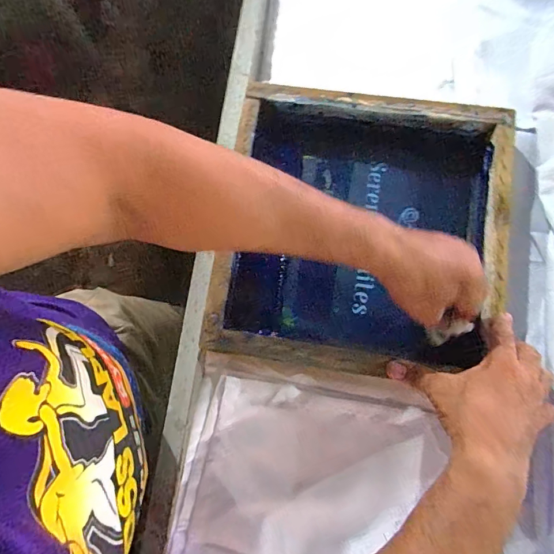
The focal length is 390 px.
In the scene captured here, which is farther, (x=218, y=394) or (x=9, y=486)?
(x=218, y=394)

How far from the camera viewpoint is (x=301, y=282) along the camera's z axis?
47.7cm

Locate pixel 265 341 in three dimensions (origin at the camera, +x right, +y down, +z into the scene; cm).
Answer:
(-1.2, 7.0, 42.2)

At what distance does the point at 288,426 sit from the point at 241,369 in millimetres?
83

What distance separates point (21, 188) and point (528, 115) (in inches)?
22.09

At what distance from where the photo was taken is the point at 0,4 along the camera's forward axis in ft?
3.023

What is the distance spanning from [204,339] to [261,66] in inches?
14.92

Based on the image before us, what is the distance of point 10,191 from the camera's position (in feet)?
0.669

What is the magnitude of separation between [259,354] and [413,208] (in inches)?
10.64

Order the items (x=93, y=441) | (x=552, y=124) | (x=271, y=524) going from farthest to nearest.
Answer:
(x=552, y=124), (x=271, y=524), (x=93, y=441)

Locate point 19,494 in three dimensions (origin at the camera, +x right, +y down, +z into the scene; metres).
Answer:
(-0.139, 0.118, 0.210)

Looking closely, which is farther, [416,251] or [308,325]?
[308,325]

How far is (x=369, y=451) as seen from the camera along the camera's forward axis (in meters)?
0.434

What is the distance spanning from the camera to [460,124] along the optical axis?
0.483m

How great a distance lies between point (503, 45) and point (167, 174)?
0.522m

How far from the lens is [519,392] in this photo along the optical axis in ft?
1.083

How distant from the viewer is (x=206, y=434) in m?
0.444

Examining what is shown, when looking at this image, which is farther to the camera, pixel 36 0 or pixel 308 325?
pixel 36 0

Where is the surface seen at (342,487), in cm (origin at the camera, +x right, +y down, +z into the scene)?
(7.1, 23.1, 42.5)

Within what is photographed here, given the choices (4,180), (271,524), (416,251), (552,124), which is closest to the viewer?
(4,180)

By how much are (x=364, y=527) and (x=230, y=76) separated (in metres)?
0.590

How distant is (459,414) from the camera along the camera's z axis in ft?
1.074

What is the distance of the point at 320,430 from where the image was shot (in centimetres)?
44.1
